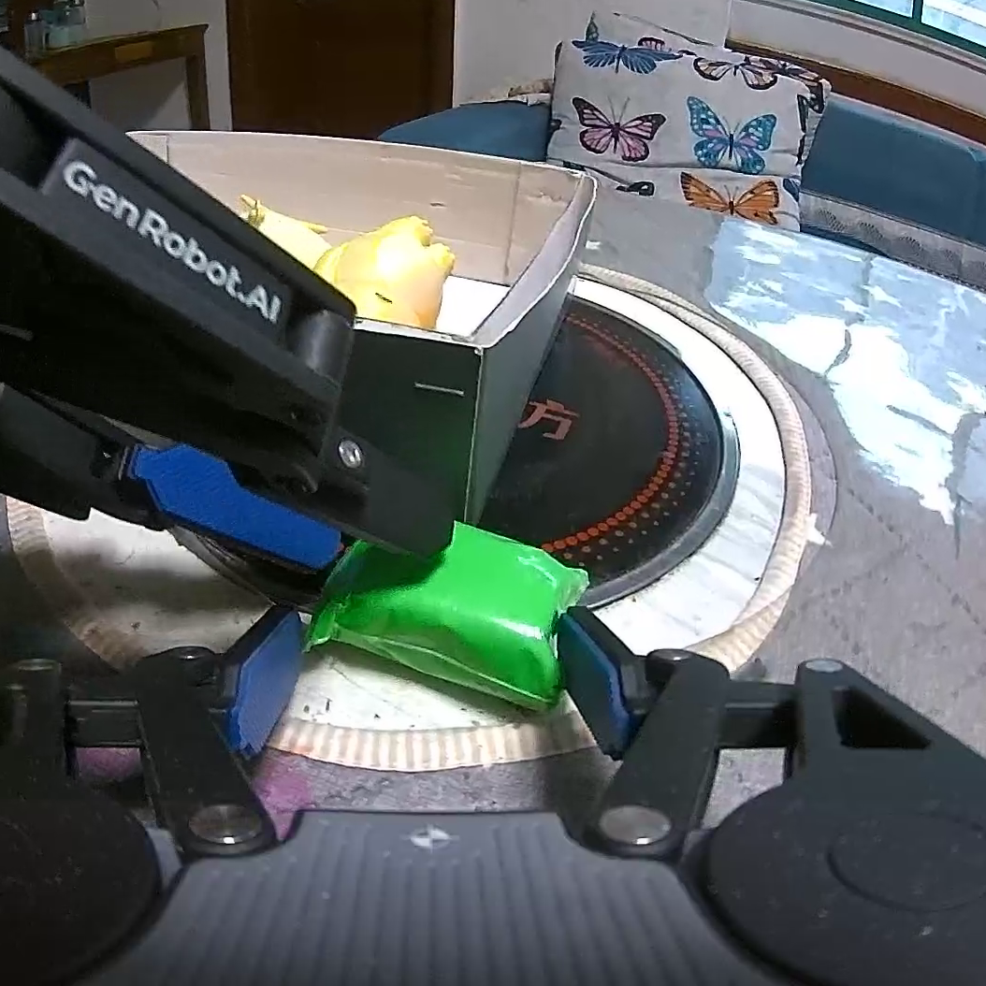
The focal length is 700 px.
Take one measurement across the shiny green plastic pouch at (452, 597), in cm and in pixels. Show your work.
Real span: about 3.5 cm
Endpoints: (430, 676), (473, 527)
Apparent span = sqrt((473 - 430)^2 + (676 - 527)^2) = 155 px
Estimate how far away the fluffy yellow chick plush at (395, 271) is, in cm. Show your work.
Real span: about 4.1 cm
Endpoints: (361, 236), (438, 316)
Apparent span = sqrt((438 - 361)^2 + (316 - 236)^2) = 111 px
Depth = focal length * real span / apparent span = 700 * 4.1 / 111 = 25.9 cm
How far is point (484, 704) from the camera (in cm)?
16.0
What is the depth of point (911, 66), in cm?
158.0
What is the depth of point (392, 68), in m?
2.085
